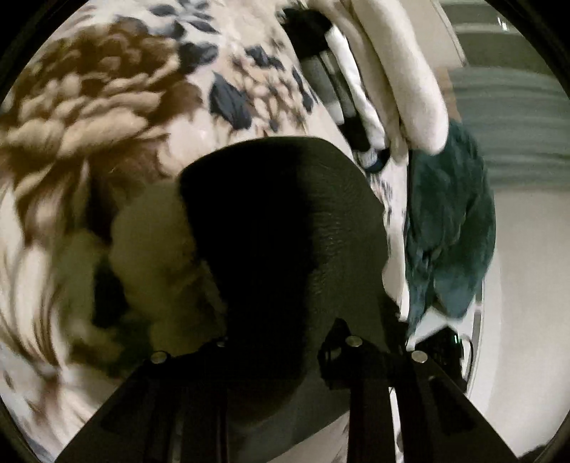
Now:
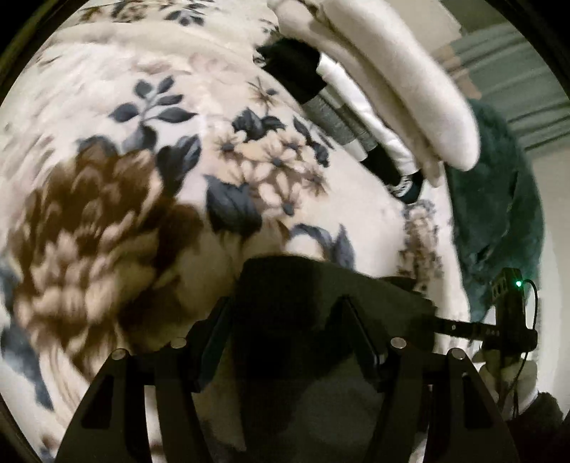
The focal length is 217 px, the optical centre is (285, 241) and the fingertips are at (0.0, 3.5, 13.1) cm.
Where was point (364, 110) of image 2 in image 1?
[353, 79]
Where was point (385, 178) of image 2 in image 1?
[354, 146]
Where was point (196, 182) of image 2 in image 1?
[206, 73]
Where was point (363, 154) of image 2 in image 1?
[341, 117]
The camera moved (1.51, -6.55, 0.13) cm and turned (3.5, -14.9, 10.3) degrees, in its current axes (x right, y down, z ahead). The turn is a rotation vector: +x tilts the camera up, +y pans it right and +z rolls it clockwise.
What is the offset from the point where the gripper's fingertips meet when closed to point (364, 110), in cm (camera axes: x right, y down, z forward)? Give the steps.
Match in image 1: (353, 79)
Lens distortion: too large to triangulate
Depth by eye ≈ 19.4 cm
Right of the camera ≈ 8.6 cm
Down from the camera ≈ -14.3 cm
Offset = (right, down, depth) − fingertips = (8.6, -14.3, 19.4) − (0.0, 3.5, 13.1) = (8.6, -17.8, 6.3) cm
Between the fingers? no
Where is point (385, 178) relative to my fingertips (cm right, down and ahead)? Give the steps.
Match in image 1: (354, 146)
Lens distortion: too large to triangulate
Depth by eye ≈ 26.6 cm
Right of the camera ≈ 13.7 cm
Down from the camera ≈ -8.6 cm
Offset = (right, down, depth) − fingertips = (13.7, -8.6, 26.6) − (0.0, 3.5, 13.1) = (13.7, -12.1, 13.5) cm
Between the fingers? no
